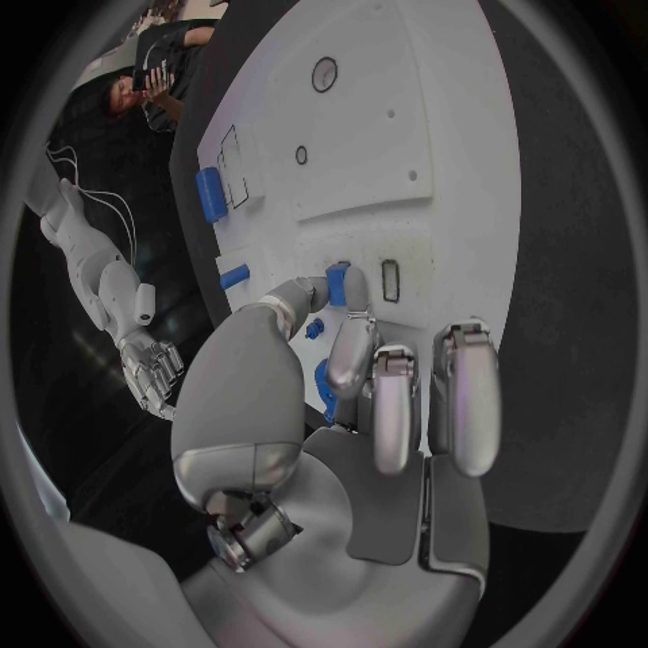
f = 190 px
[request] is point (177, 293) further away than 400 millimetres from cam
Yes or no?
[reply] yes
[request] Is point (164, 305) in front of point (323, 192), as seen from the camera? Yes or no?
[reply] no
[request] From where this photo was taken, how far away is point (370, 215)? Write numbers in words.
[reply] one hundred fourteen millimetres
